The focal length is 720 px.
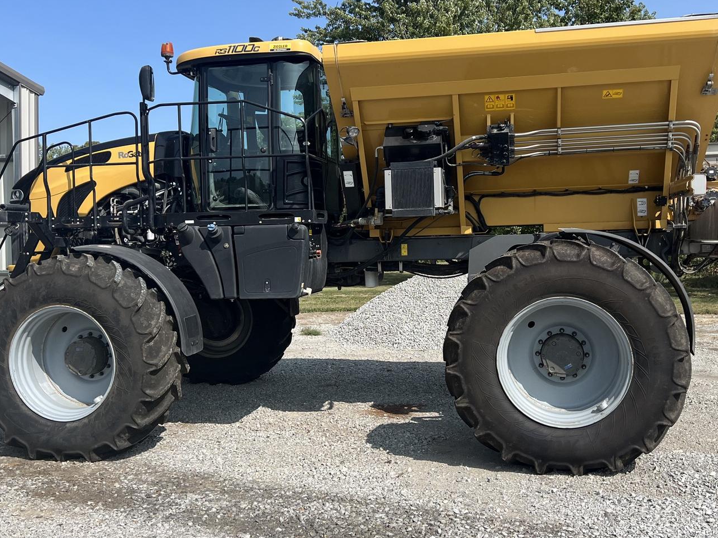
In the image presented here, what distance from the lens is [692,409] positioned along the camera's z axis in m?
6.19

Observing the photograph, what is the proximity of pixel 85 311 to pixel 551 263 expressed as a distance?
10.5 ft

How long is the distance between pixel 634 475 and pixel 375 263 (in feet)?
8.71

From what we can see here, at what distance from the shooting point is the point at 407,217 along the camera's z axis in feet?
18.6

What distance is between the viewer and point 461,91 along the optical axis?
5.17m

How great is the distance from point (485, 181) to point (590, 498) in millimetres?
2618

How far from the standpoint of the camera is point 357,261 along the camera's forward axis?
610cm

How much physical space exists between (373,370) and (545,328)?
12.3 feet

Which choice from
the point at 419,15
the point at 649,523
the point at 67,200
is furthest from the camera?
the point at 419,15

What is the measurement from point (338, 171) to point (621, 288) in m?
2.67

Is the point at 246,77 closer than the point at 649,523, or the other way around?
the point at 649,523

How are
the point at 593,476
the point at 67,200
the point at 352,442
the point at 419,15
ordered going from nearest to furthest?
the point at 593,476
the point at 352,442
the point at 67,200
the point at 419,15

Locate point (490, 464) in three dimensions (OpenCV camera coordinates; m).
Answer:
(0.87, 1.30, 4.79)

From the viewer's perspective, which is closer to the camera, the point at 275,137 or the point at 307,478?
the point at 307,478

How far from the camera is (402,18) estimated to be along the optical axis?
21579 mm

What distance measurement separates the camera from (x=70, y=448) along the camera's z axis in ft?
16.6

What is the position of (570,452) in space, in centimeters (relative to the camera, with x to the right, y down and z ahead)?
(133, 115, 451)

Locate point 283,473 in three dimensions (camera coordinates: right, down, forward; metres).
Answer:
(-0.49, 1.34, 4.74)

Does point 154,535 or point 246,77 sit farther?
point 246,77

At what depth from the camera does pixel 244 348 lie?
721 centimetres

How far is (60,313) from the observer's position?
17.3ft

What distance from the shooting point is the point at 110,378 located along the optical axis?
537 cm

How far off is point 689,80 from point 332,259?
3068 millimetres
